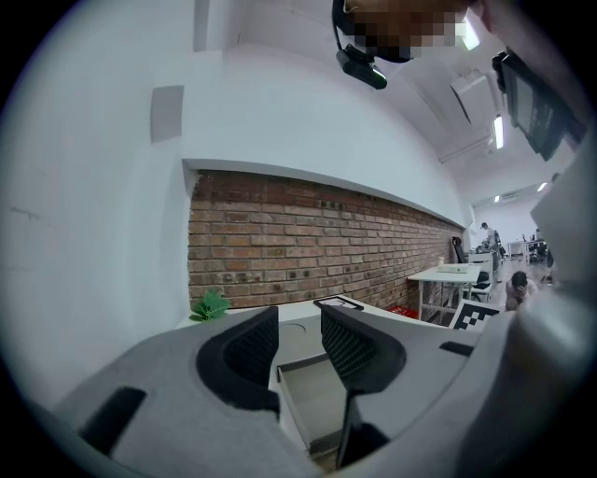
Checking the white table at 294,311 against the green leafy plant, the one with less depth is the green leafy plant.
